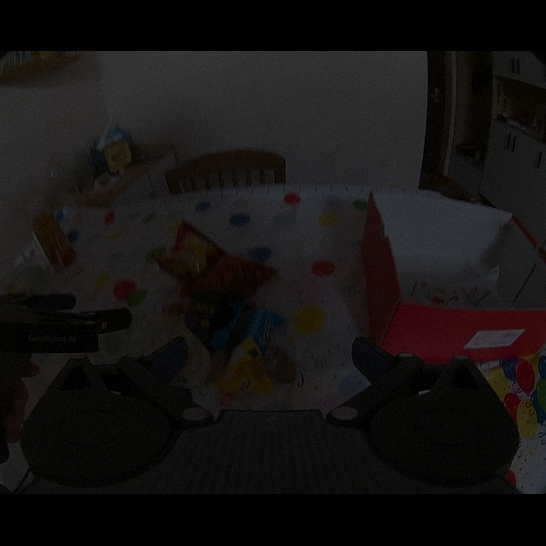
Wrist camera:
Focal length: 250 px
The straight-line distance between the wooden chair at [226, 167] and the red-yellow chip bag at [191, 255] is 631 mm.
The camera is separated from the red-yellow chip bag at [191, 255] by 341 mm.
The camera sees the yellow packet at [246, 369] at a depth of 231 mm.
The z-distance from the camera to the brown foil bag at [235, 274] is 302 mm.
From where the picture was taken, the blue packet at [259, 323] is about 274 mm away.
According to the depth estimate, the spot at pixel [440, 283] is 322 mm from the camera.
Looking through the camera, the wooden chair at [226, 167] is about 851 mm away.
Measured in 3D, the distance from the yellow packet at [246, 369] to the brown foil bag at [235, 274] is 117 mm.
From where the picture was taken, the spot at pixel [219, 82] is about 895 mm away.
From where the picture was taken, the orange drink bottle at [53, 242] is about 419 mm away.
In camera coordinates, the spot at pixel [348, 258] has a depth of 386 mm.
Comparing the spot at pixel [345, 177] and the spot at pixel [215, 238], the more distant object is the spot at pixel [345, 177].
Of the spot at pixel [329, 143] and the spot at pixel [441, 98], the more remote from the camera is the spot at pixel [441, 98].
